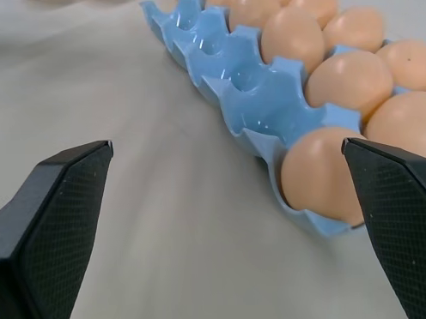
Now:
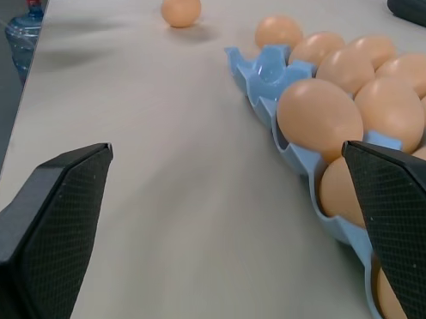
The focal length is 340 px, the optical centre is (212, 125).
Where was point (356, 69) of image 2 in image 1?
[266, 6]
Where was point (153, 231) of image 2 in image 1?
hidden
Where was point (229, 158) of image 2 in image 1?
[154, 106]
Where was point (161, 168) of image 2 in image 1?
[84, 124]
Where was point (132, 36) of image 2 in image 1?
[44, 4]
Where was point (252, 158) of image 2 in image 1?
[177, 103]
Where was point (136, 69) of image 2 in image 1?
[51, 35]
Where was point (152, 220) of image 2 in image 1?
hidden
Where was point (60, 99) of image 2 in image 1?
out of view
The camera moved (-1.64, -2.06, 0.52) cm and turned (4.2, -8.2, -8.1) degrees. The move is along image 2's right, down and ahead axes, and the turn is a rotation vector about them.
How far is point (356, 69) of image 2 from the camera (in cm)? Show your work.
Match in image 1: (266, 6)
Lens distortion: small
With the camera's turn undone = (266, 6) rotated by (-4.2, 8.2, 8.1) degrees = (330, 42)
Parallax in y = 42 - 69 = -27 px
Pixels from centre = 42 - 125 = -83 px
Depth = (focal length · move down - pixels from centre · move ahead) / parallax = (340 · (-2.06) - (-83) · 0.52) / (-27) = (-700.4 - (-43.16)) / (-27) = -657.24 / (-27) = 24.3 cm
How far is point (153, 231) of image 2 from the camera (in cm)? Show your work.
Match in image 1: hidden, so can't triangulate
Depth by eye ≈ 17.2 cm
